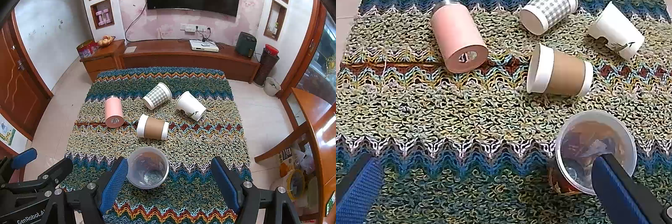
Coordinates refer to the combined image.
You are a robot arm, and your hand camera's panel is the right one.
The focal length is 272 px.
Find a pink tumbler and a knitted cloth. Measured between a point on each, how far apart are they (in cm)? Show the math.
Pink tumbler: at (460, 37), depth ≈ 37.1 cm
Knitted cloth: at (483, 104), depth ≈ 39.3 cm
Offset across the image ≈ 10.0 cm
Depth offset = 39.3 − 37.1 = 2.2 cm
Distance = √(offset across the image² + depth offset²) = √(10.0² + 2.2²) = 10.2 cm
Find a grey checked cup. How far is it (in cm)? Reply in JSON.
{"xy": [549, 6], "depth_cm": 41.0}
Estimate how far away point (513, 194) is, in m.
0.334
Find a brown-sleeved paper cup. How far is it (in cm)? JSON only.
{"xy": [560, 72], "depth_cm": 35.2}
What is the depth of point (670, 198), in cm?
31.9
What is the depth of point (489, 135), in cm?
37.1
